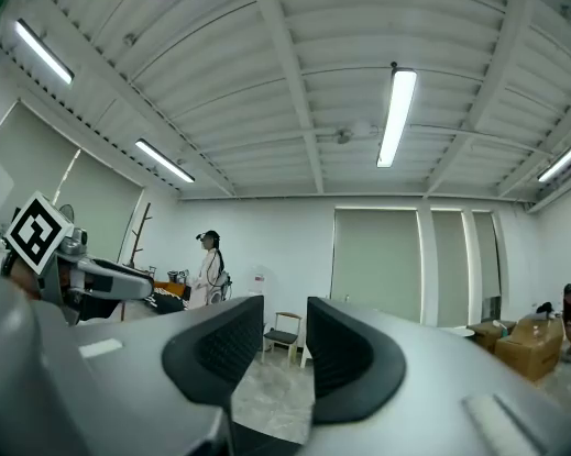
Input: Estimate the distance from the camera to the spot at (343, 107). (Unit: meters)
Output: 1.40 meters
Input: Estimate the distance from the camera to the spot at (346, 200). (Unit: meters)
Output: 2.89 meters
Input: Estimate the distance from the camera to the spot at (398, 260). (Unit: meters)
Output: 2.37 meters
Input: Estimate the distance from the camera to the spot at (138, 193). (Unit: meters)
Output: 3.11 meters
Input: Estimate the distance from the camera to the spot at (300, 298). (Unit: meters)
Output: 2.58 meters
